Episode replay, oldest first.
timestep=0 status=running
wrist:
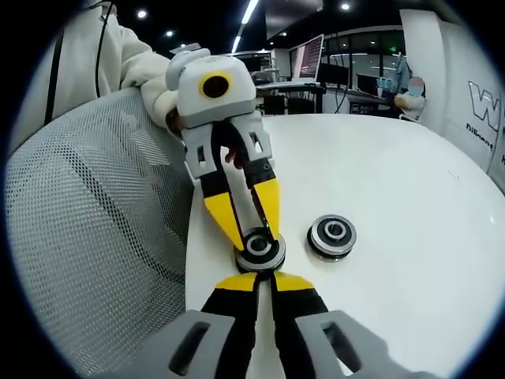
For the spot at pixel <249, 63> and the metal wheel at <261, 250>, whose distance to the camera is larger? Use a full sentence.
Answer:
Comparing the metal wheel at <261, 250> and the spot at pixel <249, 63>, the more distant object is the spot at pixel <249, 63>.
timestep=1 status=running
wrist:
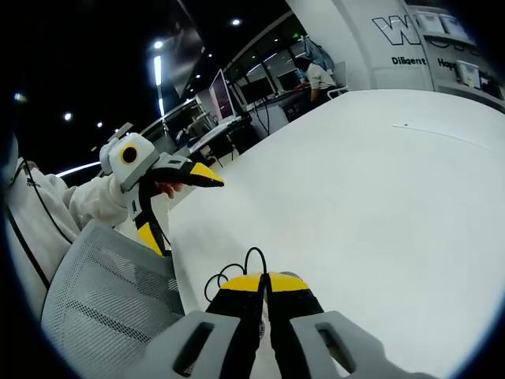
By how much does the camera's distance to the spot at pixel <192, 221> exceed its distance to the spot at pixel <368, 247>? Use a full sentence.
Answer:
Along the optical axis, the spot at pixel <192, 221> is offset behind the spot at pixel <368, 247> by 233 millimeters.
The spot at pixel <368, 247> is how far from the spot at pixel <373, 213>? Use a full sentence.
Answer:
The spot at pixel <368, 247> lies at a distance from the spot at pixel <373, 213> of about 51 millimeters.
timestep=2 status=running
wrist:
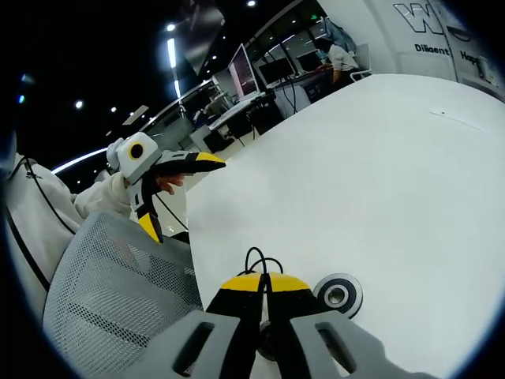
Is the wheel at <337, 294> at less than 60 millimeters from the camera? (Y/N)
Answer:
N
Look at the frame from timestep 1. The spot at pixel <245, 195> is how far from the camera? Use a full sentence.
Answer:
The distance between the lens and the spot at pixel <245, 195> is 358 millimeters.
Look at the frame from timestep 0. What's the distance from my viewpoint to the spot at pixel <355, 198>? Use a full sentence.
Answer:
The spot at pixel <355, 198> is at a depth of 185 millimeters.
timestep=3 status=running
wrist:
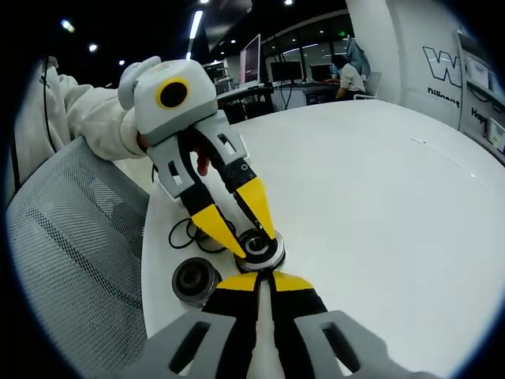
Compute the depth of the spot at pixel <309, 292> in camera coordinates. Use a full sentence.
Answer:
The distance from the camera to the spot at pixel <309, 292> is 78 millimeters.
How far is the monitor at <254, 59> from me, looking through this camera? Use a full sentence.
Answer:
The range from the camera to the monitor at <254, 59> is 555 millimeters.
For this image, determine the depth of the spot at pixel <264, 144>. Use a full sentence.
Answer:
Relative to the camera, the spot at pixel <264, 144> sits at a depth of 333 millimeters.
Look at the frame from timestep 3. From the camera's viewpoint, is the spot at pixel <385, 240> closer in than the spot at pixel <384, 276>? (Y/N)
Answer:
N
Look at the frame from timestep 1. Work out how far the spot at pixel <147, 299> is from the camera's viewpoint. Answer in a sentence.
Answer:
The camera's distance to the spot at pixel <147, 299> comes out to 180 millimeters.
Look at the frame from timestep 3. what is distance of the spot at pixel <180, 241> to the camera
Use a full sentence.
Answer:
Measured from the camera, the spot at pixel <180, 241> is 171 millimeters away.
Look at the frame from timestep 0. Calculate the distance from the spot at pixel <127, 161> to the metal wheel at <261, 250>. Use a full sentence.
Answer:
The metal wheel at <261, 250> lies at a distance from the spot at pixel <127, 161> of about 175 millimeters.
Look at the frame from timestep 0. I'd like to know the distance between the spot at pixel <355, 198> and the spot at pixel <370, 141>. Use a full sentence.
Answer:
The segment joining the spot at pixel <355, 198> and the spot at pixel <370, 141> has a length of 242 millimeters.
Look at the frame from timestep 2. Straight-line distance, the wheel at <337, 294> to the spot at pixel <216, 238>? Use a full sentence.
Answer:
The estimated distance from the spot at pixel <216, 238> to the wheel at <337, 294> is 205 millimeters.
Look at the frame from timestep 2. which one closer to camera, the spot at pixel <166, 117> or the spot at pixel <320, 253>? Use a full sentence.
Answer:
Between the spot at pixel <166, 117> and the spot at pixel <320, 253>, the one more in the foreground is the spot at pixel <320, 253>.
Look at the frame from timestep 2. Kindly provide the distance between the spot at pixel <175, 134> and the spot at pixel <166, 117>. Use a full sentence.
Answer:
distance from the spot at pixel <175, 134> to the spot at pixel <166, 117> is roughly 661 millimeters
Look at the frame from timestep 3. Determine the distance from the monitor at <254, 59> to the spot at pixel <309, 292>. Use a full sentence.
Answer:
A string stretched from the monitor at <254, 59> to the spot at pixel <309, 292> would measure 797 millimeters.
